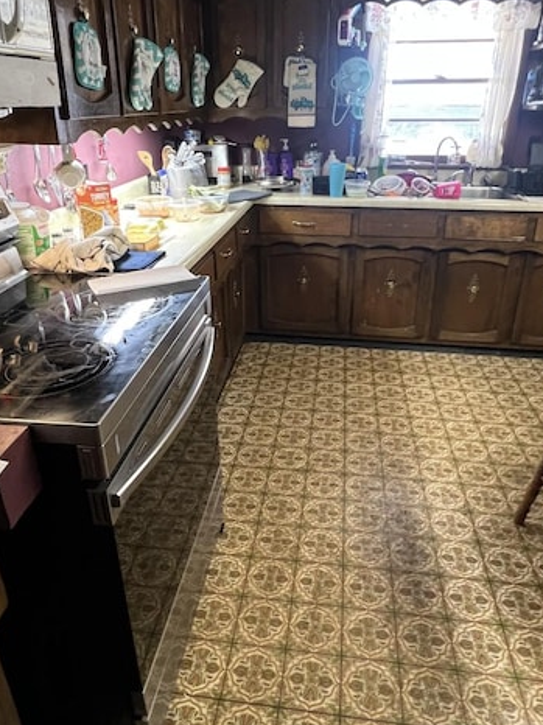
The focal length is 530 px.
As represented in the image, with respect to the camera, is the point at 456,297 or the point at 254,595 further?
the point at 456,297

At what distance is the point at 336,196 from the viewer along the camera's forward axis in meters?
3.02

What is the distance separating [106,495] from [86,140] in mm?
1886

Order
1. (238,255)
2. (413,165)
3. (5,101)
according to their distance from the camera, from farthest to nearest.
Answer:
1. (413,165)
2. (238,255)
3. (5,101)

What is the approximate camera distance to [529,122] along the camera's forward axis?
3117mm

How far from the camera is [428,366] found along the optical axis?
304 cm

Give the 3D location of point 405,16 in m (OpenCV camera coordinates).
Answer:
(0.79, -2.06, 3.00)

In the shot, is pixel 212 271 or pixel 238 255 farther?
pixel 238 255

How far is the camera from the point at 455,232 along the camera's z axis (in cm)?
287

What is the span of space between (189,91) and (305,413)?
1722 millimetres

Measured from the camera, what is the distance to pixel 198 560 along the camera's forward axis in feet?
5.21

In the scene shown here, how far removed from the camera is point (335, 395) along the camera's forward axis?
2735mm

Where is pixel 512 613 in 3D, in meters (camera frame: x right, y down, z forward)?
(0.71, 0.73, 1.63)

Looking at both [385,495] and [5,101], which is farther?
[385,495]

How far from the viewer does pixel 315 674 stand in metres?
1.48

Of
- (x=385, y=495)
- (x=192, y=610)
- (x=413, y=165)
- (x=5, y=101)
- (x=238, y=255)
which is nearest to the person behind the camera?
(x=5, y=101)

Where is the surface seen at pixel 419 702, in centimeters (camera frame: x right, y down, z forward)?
(37, 85, 142)

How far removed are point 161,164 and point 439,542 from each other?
8.05ft

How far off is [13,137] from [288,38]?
2064 millimetres

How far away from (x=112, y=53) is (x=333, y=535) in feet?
5.91

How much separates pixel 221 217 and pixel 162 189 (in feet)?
2.00

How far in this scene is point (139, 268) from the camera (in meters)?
1.68

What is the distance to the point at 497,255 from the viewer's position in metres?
2.90
